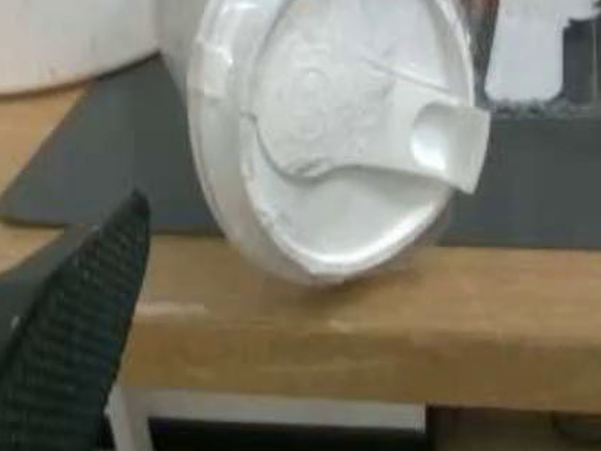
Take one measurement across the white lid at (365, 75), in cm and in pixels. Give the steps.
Real size ≈ 8.1 cm
Edge pixels: (192, 128), (467, 44)
Size in pixels = √((467 − 192)² + (128 − 44)²) = 288 px
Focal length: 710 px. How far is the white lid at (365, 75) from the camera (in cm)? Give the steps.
Depth = focal length × real size ÷ size in pixels = 710 × 8.1 ÷ 288 = 20.0 cm
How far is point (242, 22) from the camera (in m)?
0.19
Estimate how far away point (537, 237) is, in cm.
24.0
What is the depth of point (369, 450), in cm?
115.6
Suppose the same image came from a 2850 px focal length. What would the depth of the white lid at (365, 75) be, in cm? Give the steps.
Depth = focal length × real size ÷ size in pixels = 2850 × 8.1 ÷ 288 = 80.2 cm
